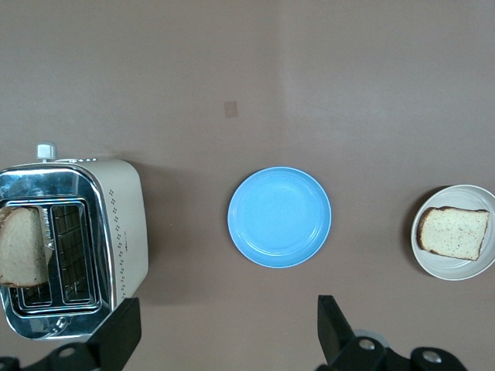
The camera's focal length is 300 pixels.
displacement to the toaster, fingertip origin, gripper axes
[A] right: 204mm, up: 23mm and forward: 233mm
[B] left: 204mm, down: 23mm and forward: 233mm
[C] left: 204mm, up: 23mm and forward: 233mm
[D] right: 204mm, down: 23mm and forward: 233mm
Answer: C
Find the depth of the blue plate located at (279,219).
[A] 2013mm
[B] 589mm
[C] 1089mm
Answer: B
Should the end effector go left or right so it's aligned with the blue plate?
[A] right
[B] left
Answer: A
